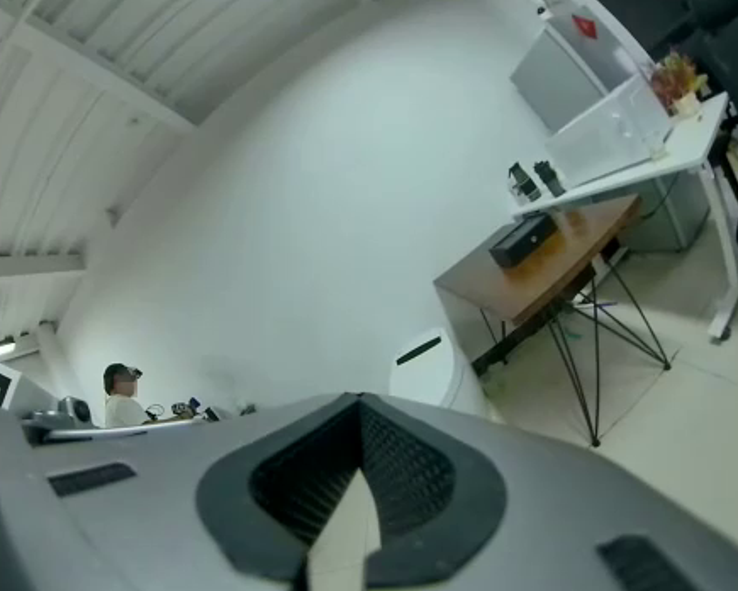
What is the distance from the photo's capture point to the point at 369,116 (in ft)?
4.717

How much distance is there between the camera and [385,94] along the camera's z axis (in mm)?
1407

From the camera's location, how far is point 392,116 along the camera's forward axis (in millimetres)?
1431

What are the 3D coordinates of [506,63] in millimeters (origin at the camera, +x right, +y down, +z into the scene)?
(1022, -1644, 1307)

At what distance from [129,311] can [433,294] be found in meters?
2.511

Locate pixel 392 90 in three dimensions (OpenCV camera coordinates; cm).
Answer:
(17.0, -135.2, 140.0)

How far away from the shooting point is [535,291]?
634mm

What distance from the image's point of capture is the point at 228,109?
1.461 m

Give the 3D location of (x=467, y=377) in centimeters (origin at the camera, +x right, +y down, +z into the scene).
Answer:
(47.8, 40.5, 119.5)

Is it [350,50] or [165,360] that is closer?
[350,50]

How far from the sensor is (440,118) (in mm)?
1417

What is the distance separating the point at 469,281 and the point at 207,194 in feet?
5.900

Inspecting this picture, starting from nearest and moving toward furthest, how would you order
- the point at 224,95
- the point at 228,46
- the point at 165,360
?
the point at 228,46, the point at 224,95, the point at 165,360

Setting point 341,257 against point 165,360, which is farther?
point 165,360

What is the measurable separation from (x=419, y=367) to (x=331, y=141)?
1.467 metres

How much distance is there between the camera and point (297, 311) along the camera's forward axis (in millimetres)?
1659

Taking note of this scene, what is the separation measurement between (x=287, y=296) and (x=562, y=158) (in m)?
1.706

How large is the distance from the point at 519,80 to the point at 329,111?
1.286 meters

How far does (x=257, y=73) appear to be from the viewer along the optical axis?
1.409 m

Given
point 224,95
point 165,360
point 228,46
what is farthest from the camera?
point 165,360

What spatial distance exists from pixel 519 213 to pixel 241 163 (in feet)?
6.133

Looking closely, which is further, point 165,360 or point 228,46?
point 165,360

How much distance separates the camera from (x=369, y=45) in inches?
52.99
